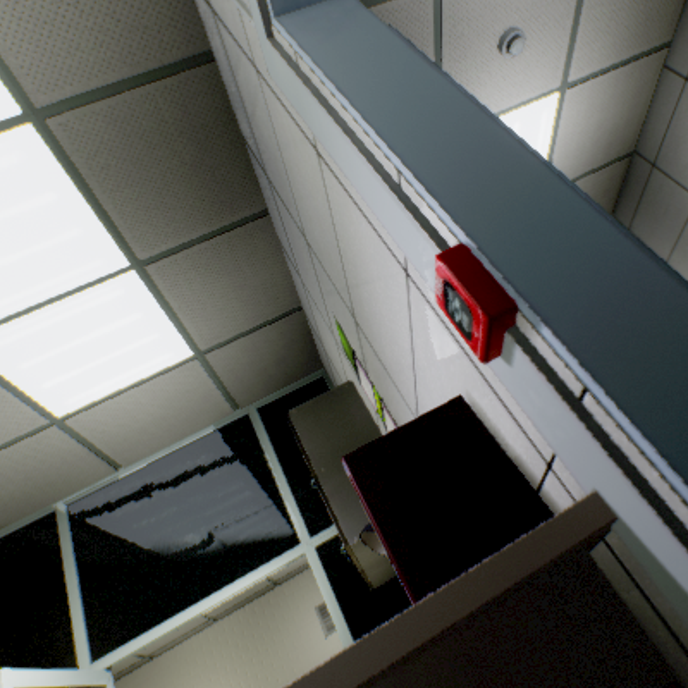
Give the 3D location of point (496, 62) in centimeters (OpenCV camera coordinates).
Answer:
(93, -172, 314)

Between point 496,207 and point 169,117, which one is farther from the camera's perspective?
point 169,117

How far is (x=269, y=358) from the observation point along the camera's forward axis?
14.6ft

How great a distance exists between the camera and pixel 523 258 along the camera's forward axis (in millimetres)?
775

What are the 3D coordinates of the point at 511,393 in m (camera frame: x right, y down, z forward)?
(0.27, 0.08, 0.88)

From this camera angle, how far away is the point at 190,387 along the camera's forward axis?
4293 mm

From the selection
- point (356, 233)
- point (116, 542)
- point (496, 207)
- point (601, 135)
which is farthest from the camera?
point (116, 542)

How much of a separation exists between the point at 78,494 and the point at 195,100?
3405 millimetres

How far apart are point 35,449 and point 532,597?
4068 millimetres

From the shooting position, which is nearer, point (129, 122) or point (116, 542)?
point (129, 122)

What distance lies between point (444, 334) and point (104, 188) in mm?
2257

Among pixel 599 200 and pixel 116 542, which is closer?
pixel 116 542

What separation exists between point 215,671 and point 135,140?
27.8 ft

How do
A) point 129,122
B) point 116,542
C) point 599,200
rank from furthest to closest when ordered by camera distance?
1. point 599,200
2. point 116,542
3. point 129,122

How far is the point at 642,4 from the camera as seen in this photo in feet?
10.7

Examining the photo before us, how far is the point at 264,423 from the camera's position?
15.6 feet

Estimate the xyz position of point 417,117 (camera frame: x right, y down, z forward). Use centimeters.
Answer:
(14, -42, 98)

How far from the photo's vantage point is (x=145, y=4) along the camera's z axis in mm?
2187

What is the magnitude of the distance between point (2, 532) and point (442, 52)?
470cm

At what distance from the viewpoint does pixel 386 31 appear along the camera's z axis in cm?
115

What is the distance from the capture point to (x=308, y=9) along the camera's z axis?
4.10 ft

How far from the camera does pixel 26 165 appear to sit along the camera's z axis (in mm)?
2514

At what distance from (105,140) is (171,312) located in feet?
4.22
